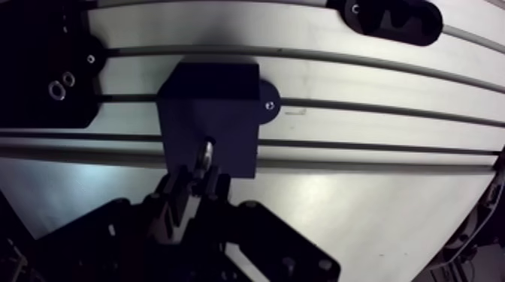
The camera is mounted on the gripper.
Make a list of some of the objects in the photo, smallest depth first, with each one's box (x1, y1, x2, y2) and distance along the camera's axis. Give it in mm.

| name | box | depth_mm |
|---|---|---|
| black oval bracket | [326, 0, 443, 46] | 184 |
| dark blue block | [157, 63, 259, 178] | 197 |
| black oval bracket | [259, 80, 281, 124] | 263 |

